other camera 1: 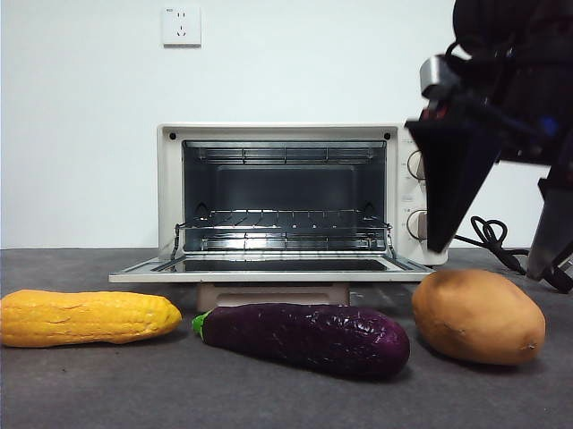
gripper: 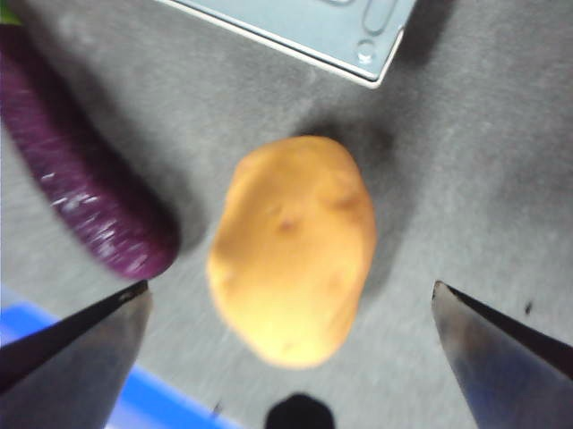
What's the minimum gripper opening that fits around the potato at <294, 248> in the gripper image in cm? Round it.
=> 6 cm
